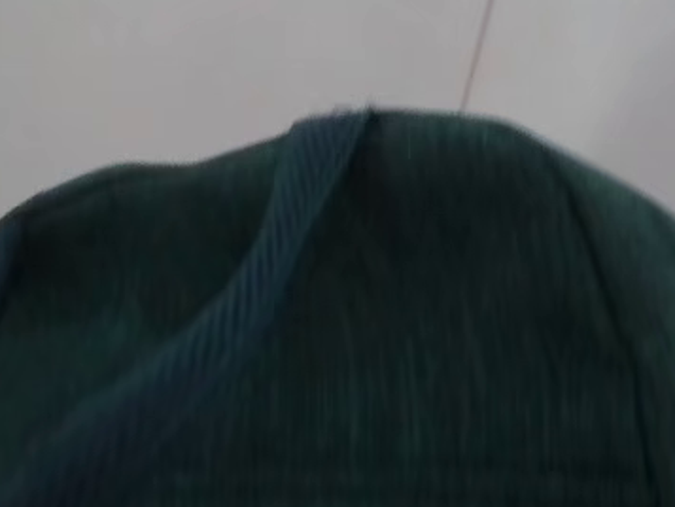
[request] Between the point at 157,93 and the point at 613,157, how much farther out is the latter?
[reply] Roughly 32.0 cm.
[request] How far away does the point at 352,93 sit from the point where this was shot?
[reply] Roughly 64.3 cm.
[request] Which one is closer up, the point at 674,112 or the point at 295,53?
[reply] The point at 295,53.
